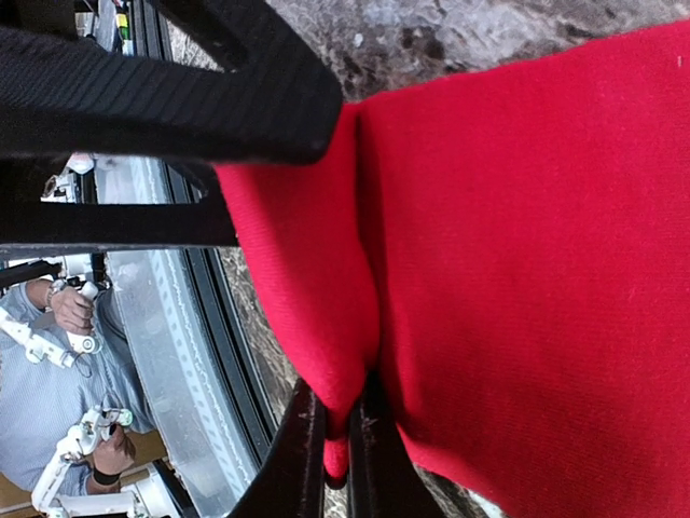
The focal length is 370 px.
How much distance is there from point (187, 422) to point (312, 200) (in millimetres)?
299

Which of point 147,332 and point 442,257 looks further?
point 147,332

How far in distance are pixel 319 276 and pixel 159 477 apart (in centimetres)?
90.5

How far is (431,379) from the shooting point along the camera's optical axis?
0.067 metres

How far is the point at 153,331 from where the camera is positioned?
305 millimetres

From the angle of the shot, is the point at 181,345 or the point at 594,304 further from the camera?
the point at 181,345

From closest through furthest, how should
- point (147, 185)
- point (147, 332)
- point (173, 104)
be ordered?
1. point (173, 104)
2. point (147, 185)
3. point (147, 332)

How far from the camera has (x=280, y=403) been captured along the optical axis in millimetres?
136

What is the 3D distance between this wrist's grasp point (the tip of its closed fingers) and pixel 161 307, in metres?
0.216

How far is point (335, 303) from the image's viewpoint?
6.8cm

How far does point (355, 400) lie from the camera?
6.7 centimetres

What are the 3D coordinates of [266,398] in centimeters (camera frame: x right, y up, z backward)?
(-2.8, -5.8, -14.6)

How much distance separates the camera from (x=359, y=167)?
70mm

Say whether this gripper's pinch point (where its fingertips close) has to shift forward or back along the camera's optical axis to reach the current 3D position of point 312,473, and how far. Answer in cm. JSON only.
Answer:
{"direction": "back", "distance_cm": 3.1}

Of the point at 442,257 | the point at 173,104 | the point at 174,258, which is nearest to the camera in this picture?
the point at 173,104

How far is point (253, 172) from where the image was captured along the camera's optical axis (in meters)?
0.062

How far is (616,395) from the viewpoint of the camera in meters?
0.039

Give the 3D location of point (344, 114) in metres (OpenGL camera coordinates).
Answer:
(0.002, 0.028, -0.067)

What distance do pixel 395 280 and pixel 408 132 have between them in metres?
0.027

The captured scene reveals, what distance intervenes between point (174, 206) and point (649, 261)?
3.44 inches

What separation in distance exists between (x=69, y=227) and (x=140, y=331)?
363mm

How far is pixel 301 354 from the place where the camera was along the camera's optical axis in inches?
2.71

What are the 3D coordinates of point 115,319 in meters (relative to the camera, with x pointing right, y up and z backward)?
(-0.533, -0.146, -0.787)

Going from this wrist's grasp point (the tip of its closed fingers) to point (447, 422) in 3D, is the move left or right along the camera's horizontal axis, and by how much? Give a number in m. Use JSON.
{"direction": "right", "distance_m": 0.021}

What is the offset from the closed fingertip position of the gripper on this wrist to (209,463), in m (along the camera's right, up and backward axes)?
(-0.105, -0.140, -0.185)

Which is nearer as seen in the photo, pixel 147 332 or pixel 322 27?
pixel 322 27

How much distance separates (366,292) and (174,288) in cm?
17.2
